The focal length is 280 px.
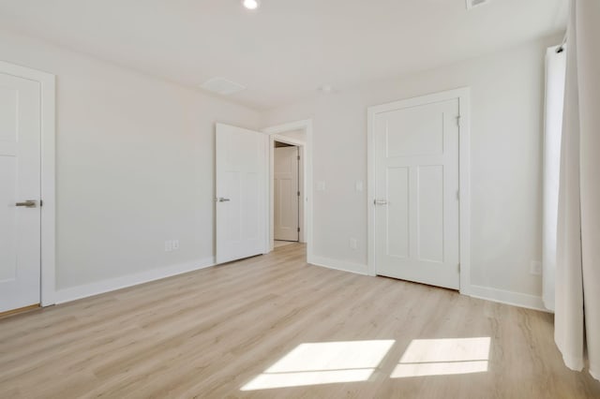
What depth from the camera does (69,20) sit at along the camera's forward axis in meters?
2.17

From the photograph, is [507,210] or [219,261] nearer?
[507,210]

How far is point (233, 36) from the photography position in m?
2.40

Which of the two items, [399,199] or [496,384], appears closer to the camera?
[496,384]

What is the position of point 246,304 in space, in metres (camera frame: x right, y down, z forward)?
(-0.49, 0.96, 2.50)

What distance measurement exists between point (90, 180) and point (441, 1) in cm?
343

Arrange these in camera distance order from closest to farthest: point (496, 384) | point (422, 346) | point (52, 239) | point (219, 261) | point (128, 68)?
1. point (496, 384)
2. point (422, 346)
3. point (52, 239)
4. point (128, 68)
5. point (219, 261)

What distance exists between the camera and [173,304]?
250 cm

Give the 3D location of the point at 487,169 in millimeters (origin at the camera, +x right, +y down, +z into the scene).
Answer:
(1807, -285, 2656)

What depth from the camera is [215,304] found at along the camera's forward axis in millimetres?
2500

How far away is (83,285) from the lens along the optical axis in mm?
2693

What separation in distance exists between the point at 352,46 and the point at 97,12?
207 centimetres

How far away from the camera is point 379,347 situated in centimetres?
181

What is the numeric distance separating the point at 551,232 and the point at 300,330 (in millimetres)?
2179

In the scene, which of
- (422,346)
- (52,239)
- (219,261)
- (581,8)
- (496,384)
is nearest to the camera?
(581,8)

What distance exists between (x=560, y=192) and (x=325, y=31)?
200 cm

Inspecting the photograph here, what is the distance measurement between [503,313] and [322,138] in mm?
2760

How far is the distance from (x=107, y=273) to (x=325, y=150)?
293 cm

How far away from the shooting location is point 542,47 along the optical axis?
7.89ft

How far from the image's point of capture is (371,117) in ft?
11.0

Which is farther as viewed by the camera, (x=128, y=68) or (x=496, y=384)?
(x=128, y=68)

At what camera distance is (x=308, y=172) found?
397cm

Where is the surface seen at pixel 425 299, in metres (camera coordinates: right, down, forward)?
(1.20, 0.96, 2.63)
